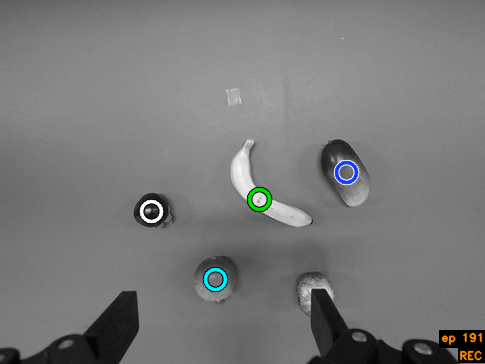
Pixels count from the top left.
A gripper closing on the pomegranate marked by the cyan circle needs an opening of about 2.9 in.
